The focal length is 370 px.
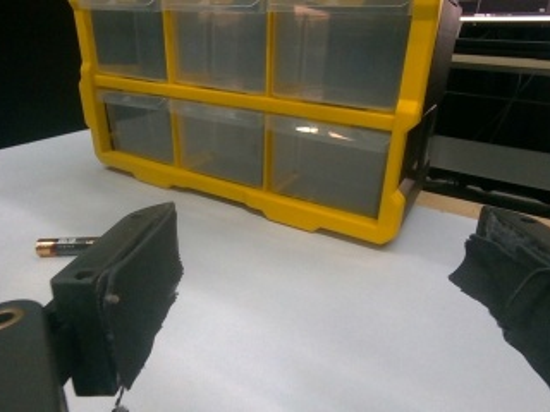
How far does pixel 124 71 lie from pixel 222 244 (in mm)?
241

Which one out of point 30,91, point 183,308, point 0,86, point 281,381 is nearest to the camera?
point 281,381

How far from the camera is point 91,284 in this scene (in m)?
0.067

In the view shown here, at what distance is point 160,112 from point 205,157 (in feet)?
0.236

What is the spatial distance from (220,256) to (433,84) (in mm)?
235

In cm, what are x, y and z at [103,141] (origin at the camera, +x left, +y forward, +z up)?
(21.8, 48.2, 8.2)

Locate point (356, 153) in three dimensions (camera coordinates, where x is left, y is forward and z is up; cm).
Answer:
(-7.1, 32.1, 4.5)

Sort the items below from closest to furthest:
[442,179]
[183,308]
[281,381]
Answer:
1. [281,381]
2. [183,308]
3. [442,179]

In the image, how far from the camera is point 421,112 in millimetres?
283

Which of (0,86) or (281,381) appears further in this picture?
(0,86)

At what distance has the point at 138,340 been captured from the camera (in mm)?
81

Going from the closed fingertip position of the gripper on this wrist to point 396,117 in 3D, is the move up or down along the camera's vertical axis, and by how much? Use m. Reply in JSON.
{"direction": "up", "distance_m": 0.074}

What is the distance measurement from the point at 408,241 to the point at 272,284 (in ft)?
0.477

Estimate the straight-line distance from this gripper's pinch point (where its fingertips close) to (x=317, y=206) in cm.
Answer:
24.5

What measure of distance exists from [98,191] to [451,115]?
157.1cm

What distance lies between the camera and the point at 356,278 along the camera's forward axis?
0.973 ft

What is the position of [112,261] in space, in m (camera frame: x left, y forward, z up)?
(0.031, 0.073, -0.011)

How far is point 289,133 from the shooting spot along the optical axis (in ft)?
1.093

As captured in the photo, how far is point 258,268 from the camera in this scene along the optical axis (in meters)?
0.307

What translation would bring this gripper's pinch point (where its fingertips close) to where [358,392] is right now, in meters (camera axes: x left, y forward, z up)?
(-0.034, 0.092, -0.097)

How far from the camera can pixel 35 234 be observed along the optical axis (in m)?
0.349

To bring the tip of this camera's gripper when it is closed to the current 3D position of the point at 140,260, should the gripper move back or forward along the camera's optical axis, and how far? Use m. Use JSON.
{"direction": "back", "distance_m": 0.032}

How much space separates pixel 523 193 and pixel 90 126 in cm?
183.6

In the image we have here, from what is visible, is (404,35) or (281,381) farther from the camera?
(404,35)

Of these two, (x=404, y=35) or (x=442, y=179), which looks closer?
(x=404, y=35)

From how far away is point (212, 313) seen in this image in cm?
25.9

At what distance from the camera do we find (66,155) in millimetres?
548
